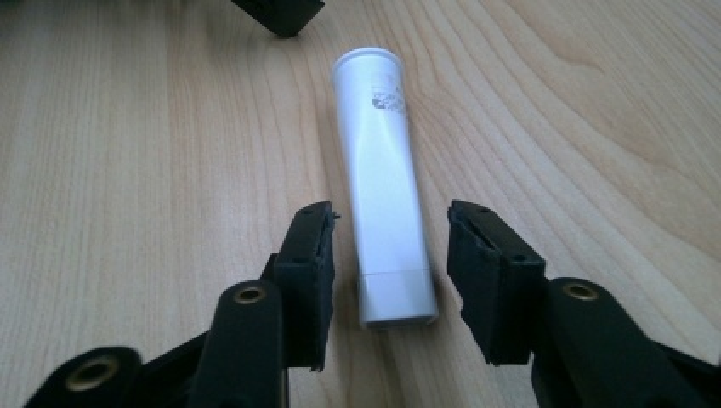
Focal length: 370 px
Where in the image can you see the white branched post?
I can't spot any white branched post.

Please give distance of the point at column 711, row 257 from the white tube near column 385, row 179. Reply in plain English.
roughly 4.1 inches

